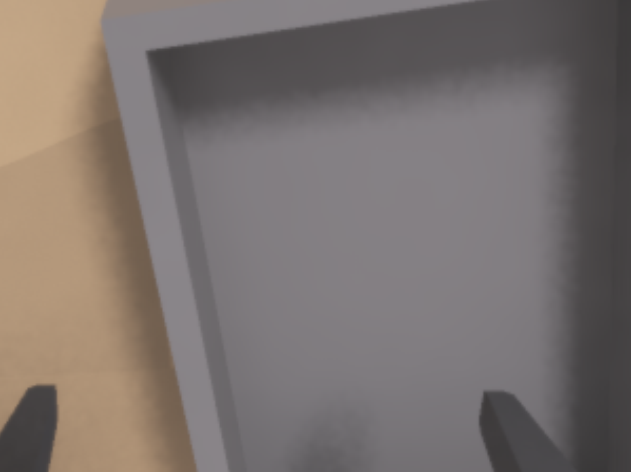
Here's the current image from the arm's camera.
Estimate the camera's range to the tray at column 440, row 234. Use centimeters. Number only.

19.1

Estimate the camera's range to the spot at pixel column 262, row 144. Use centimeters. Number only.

17.7

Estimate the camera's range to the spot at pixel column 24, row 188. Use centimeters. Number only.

18.0

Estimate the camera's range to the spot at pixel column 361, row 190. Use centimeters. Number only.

18.4

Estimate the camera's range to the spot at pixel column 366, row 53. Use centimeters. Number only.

17.0

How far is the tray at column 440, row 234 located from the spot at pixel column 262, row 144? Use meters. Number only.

0.040

